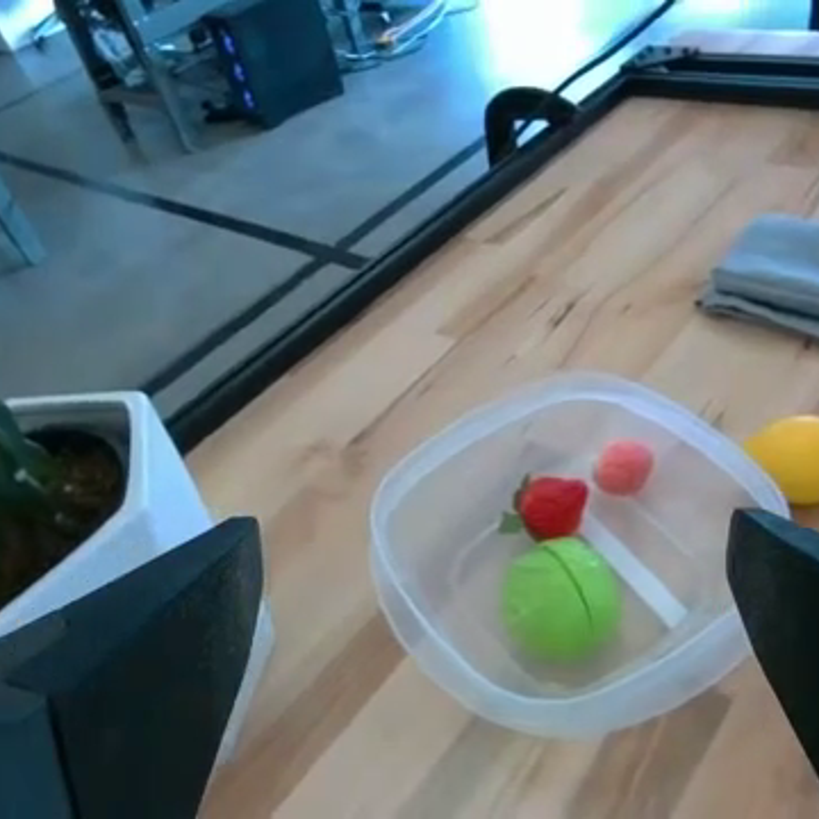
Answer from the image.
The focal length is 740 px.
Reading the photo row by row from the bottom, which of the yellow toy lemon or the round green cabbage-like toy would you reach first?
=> the round green cabbage-like toy
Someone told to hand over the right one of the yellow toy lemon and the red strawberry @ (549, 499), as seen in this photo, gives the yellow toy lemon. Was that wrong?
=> no
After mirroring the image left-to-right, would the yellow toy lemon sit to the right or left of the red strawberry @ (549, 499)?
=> left
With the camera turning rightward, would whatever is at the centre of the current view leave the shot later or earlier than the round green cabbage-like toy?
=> earlier
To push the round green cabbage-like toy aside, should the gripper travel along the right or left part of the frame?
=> right
